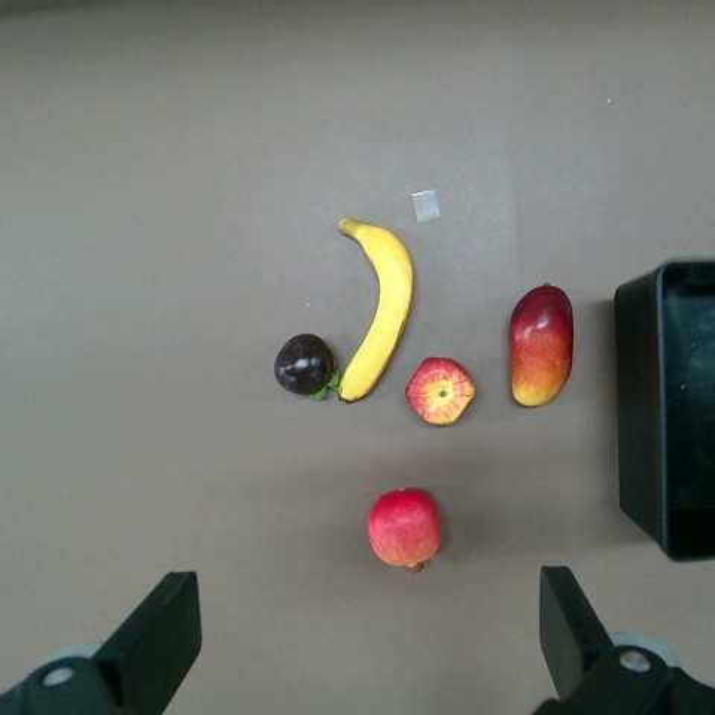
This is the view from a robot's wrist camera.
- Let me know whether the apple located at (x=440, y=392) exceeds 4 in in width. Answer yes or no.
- No
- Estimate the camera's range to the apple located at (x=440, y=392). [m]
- Around 0.563 m.
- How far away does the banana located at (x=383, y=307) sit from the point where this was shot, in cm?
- The camera is 58.3 cm from the banana located at (x=383, y=307).
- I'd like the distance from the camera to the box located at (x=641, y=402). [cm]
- 52.3 cm, roughly.
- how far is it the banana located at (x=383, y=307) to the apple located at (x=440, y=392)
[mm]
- 103 mm or so.
